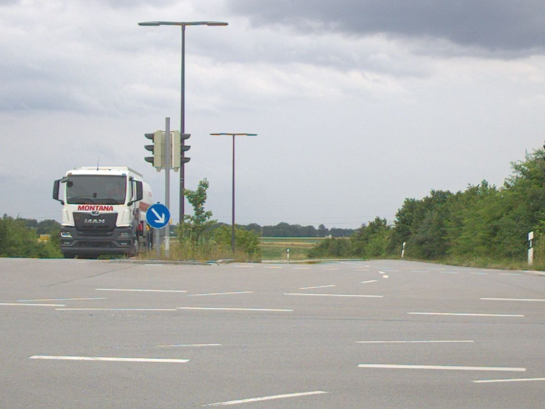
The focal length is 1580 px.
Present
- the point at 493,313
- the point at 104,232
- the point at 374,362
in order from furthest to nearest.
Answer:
the point at 104,232 → the point at 493,313 → the point at 374,362

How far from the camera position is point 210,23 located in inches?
1781

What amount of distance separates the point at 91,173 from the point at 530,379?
40169 millimetres

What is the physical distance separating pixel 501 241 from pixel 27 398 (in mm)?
43558

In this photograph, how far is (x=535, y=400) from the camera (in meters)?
11.9

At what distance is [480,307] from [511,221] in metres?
31.4

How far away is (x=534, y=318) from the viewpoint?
20076mm

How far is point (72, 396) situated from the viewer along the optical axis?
38.1 ft

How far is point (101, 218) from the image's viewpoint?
5199cm

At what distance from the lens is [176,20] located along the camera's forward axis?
45.1 m

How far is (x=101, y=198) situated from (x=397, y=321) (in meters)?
34.0

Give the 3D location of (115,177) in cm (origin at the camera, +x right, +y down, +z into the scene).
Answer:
(-537, -92, 5404)

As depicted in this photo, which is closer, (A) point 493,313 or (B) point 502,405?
(B) point 502,405

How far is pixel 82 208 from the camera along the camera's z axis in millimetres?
52310

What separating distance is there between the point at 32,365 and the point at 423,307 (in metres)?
9.29

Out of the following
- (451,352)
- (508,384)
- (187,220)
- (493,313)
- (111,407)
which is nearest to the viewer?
(111,407)

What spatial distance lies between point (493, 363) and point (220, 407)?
159 inches

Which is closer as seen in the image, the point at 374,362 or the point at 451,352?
the point at 374,362

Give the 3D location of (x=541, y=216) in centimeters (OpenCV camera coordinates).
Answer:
(864, 37, 5081)

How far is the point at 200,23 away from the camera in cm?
4517

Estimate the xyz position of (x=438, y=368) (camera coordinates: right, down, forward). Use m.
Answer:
(1.48, 1.45, 14.07)

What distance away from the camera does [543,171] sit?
53700 millimetres

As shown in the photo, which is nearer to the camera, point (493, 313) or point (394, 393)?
point (394, 393)
